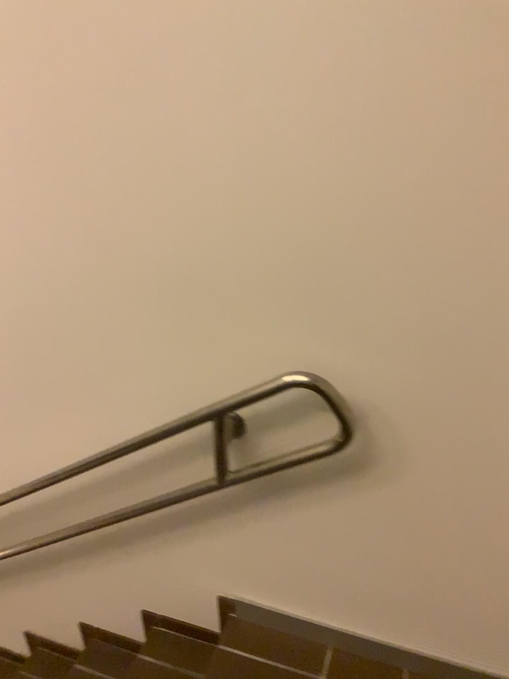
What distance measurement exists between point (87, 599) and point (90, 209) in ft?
4.61

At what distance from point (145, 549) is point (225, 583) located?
26 centimetres

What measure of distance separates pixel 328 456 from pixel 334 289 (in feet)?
1.36

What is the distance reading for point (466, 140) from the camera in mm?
894

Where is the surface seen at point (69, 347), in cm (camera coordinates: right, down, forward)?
(-46, 4, 141)

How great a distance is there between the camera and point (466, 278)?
39.1 inches

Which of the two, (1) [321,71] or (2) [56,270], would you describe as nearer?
(1) [321,71]

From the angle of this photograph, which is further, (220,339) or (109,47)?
(220,339)

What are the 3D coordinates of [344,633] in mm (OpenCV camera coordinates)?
(247, 817, 1531)

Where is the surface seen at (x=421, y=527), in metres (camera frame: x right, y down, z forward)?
(0.38, 0.45, 1.29)

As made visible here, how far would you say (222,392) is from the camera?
4.29ft

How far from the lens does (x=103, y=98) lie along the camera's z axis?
107 cm

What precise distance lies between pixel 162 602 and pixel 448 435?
1143 millimetres

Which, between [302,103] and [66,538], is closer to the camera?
[302,103]

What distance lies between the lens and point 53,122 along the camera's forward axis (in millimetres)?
1132

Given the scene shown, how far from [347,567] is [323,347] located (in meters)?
0.63

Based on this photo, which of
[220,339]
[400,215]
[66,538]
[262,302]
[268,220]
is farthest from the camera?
[66,538]

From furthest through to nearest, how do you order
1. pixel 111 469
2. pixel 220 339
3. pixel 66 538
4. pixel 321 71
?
pixel 66 538, pixel 111 469, pixel 220 339, pixel 321 71

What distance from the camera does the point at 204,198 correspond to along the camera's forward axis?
3.60 feet

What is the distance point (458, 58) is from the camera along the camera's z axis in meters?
0.85

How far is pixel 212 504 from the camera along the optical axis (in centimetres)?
150

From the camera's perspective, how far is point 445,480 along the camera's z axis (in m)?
1.21

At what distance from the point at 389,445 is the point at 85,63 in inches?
38.3
